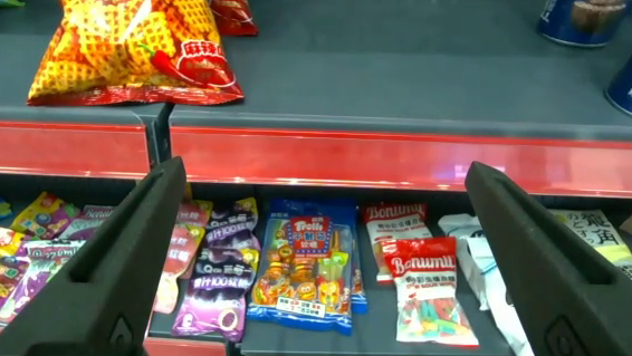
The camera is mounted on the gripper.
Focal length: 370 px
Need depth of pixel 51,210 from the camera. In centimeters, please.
64 cm

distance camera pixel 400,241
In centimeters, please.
61 cm

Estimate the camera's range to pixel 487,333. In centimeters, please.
58 cm

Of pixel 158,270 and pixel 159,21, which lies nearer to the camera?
pixel 158,270

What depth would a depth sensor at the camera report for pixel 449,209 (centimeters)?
69 cm

